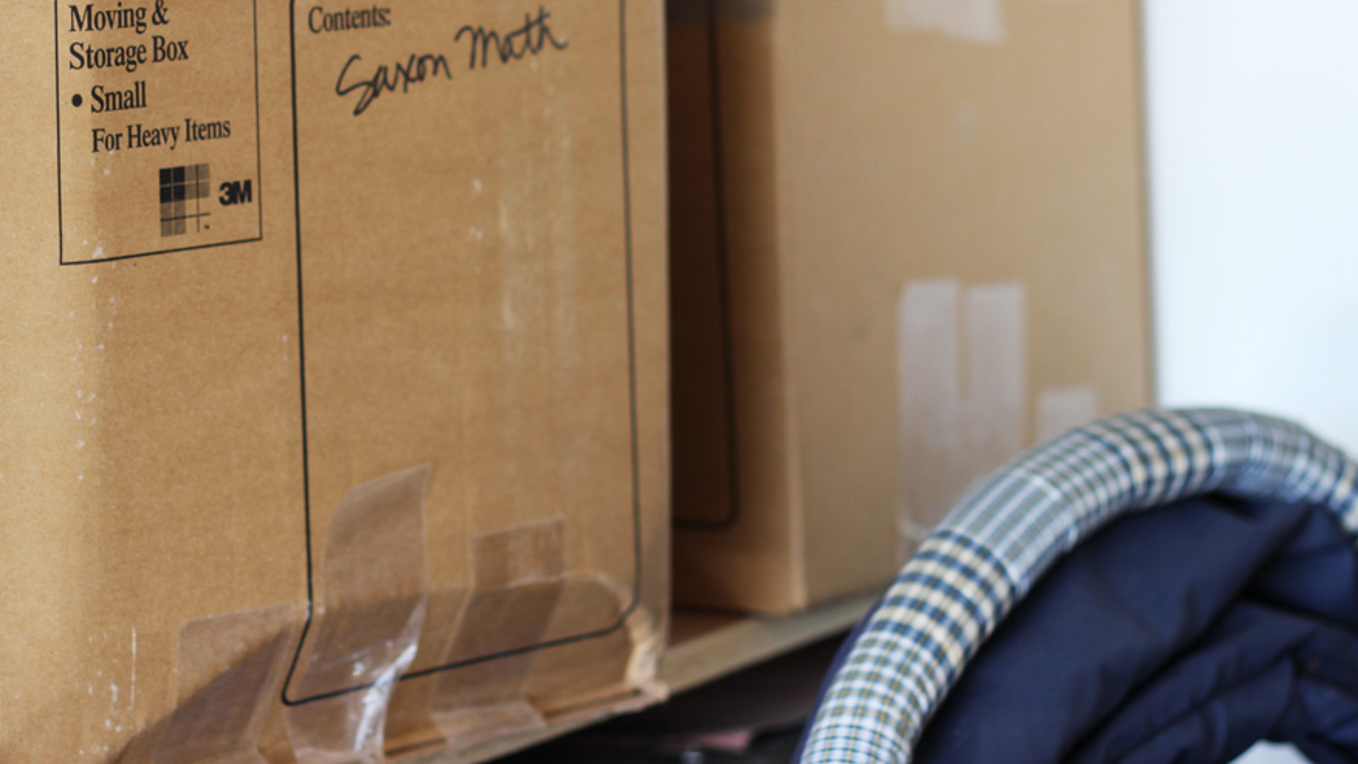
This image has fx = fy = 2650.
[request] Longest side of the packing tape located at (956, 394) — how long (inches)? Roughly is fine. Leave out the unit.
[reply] 4
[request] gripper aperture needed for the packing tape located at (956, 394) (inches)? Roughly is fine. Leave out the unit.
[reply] 2
